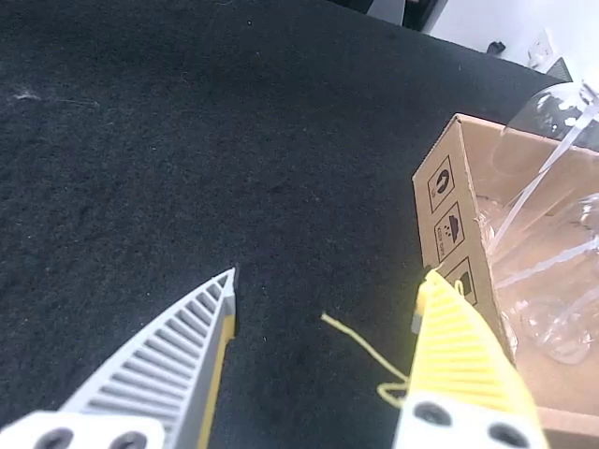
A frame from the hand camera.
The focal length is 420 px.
Prompt: Along the viewing direction, how far away is the point at (184, 114) (centimetres)?
Response: ~26.2 cm

Prompt: Estimate how far from the lens the point at (135, 229) is. I need it in centimetres.
Response: ~20.6 cm

Prompt: How far off is the point at (364, 199) from whoever took this picture (centimetres)?
Response: ~25.1 cm

Prompt: The point at (246, 220) is less than 29 cm from camera, true?
Response: Yes

Prompt: From this vantage point, how far off is the point at (315, 19) (centimetres)?
Response: ~36.8 cm

Prompt: the depth at the point at (93, 53) (centimetres)?
Response: ~27.8 cm

Prompt: Find the depth of the point at (456, 266). I need it in centimetres.
Response: ~19.2 cm

